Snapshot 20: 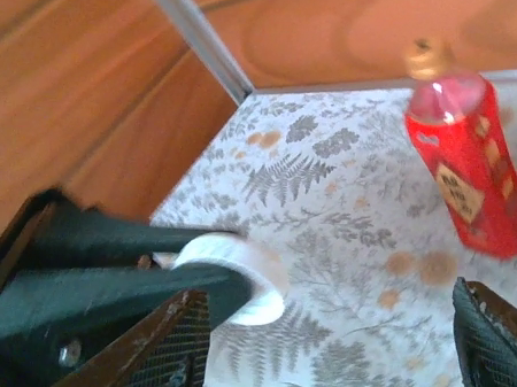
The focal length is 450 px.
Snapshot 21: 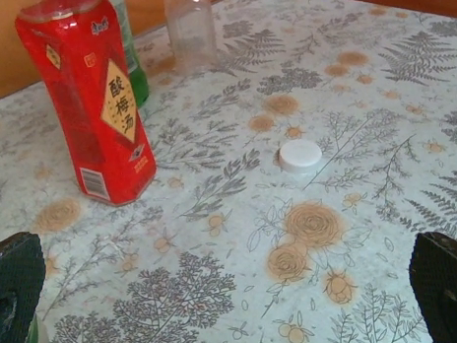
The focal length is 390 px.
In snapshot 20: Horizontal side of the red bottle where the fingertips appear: left
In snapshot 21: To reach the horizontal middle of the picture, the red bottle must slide right.
